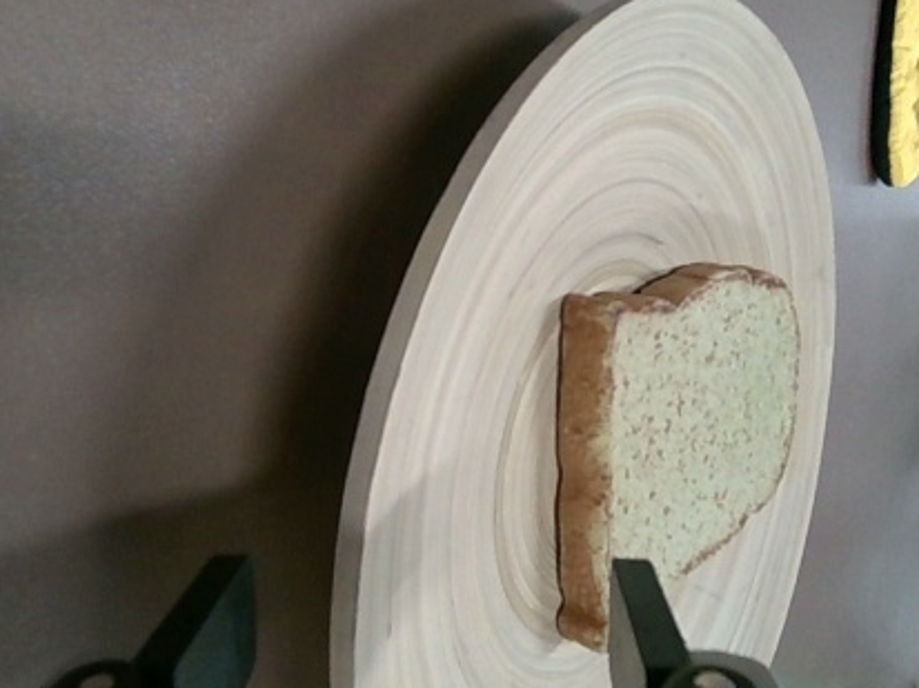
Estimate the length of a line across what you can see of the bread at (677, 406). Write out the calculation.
Physical span ≈ 11.3 cm
Edges: (677, 270), (677, 575)
Span in pixels = 575 - 270 = 305 px
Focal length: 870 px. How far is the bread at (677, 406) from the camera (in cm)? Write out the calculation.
Distance from the camera = focal length * physical span / span in pixels = 870 * 11.3 / 305 = 32.2 cm
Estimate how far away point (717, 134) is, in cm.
31.0
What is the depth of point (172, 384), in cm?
18.1
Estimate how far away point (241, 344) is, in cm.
19.5
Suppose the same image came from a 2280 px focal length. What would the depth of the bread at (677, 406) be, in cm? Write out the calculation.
Distance from the camera = focal length * physical span / span in pixels = 2280 * 11.3 / 305 = 84.5 cm
